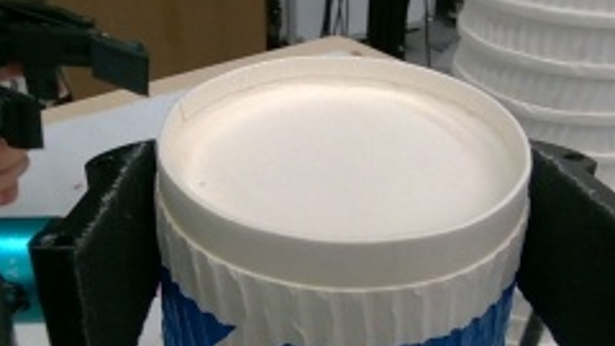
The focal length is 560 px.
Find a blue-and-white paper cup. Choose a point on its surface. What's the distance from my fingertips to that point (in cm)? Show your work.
Where the fingertips would meet: pixel (333, 241), depth ≈ 11.2 cm
Blue-and-white paper cup: pixel (344, 162), depth ≈ 8.7 cm
Ahead = object depth - fingertip depth = 8.7 - 11.2 = -2.5 cm
Right of the fingertips ≈ 0.0 cm
Down from the fingertips ≈ -1.4 cm
Distance = √(ahead² + right² + down²) = √((-2.5)² + 0.0² + (-1.4)²) = 2.9 cm
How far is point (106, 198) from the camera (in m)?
0.079
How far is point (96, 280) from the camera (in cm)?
7.4
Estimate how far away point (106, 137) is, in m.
0.520
